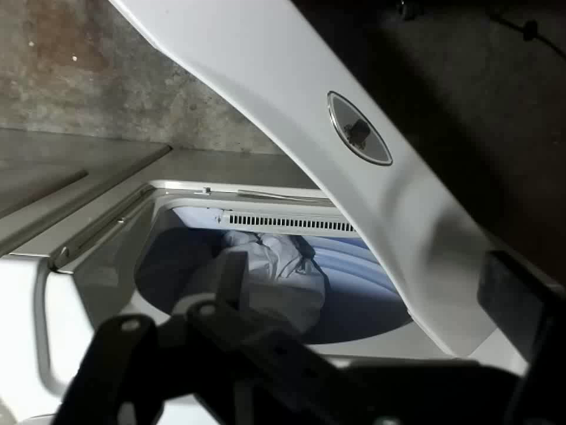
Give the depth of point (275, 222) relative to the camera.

90.3 centimetres from the camera.

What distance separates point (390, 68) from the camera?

Its depth is about 132.0 centimetres.

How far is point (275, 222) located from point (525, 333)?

About 77.8 centimetres, straight-line.

